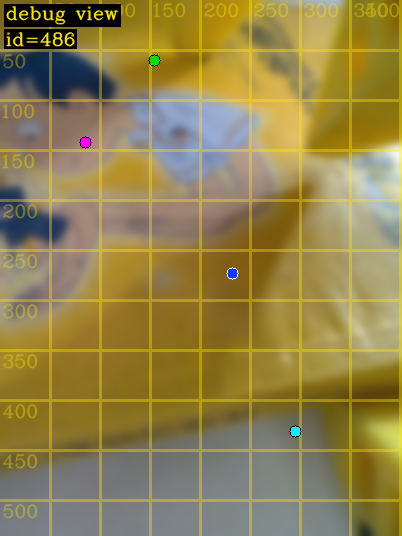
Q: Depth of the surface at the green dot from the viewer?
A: About 11.3 cm.
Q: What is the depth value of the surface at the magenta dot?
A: About 9.0 cm.
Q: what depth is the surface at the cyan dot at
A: About 8.2 cm.
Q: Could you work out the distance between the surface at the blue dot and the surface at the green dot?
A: About 8.6 cm.
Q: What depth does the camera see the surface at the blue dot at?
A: About 7.5 cm.
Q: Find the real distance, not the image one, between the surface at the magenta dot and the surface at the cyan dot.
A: About 9.4 cm.
